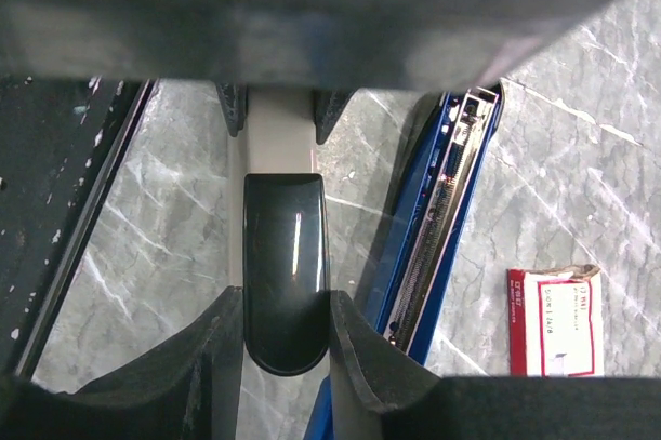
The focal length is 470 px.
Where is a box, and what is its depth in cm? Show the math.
Location: (553, 295)
Endpoints: (510, 323), (602, 320)
Apparent size = √((602 - 510)² + (323 - 320)²) = 92 px
Physical size ≈ 4.1 cm
Distance from the camera = focal length × physical size / apparent size = 470 × 4.1 / 92 = 20.9 cm
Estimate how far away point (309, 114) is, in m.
0.154
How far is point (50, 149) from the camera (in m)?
0.184
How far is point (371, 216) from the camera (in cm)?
20.4
